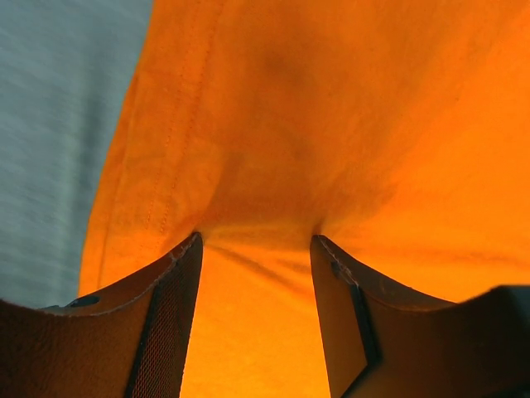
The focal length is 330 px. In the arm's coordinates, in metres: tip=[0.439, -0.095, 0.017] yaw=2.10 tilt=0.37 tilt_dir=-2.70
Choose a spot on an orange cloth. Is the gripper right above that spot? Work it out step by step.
Orange cloth: pixel (365, 123)
Spot straight below the gripper: (258, 238)
Error right in the picture ≈ 0.043 m
Error up in the picture ≈ 0.052 m
Picture right, in the arm's axes = (cos(yaw), sin(yaw)) = (cos(2.10), sin(2.10)) = (-0.505, 0.863)
Picture up, in the arm's axes = (-sin(yaw), cos(yaw)) = (-0.863, -0.505)
Move = error right * picture right + error up * picture up = 0.043 * (-0.505, 0.863) + 0.052 * (-0.863, -0.505) = (-0.067, 0.011) m
Goal = tip + move = (0.439, -0.095) + (-0.067, 0.011) = (0.372, -0.084) m
Length of the move = sqrt((-0.067)^2 + 0.011^2) = 0.068 m
Lined up (within 0.02 m)? 0.068 >= 0.02, so no
